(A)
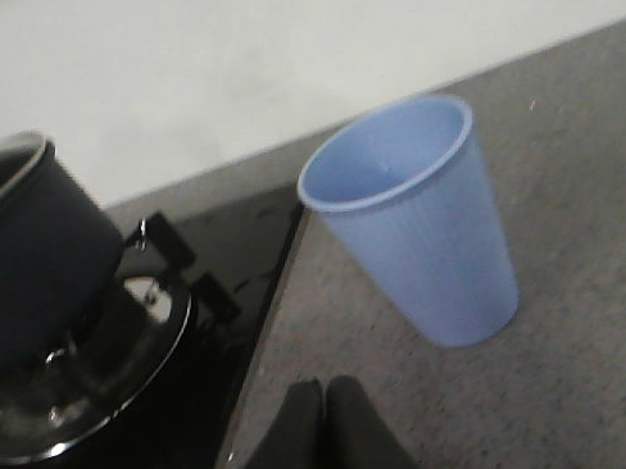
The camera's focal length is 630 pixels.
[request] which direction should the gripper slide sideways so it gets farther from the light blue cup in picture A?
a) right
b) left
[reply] b)
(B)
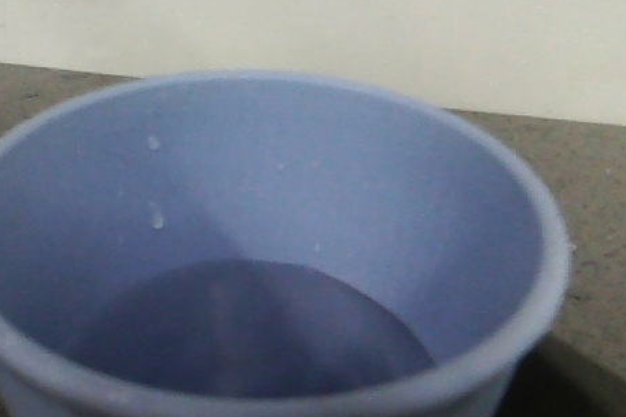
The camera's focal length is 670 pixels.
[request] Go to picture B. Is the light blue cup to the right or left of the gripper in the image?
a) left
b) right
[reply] a)
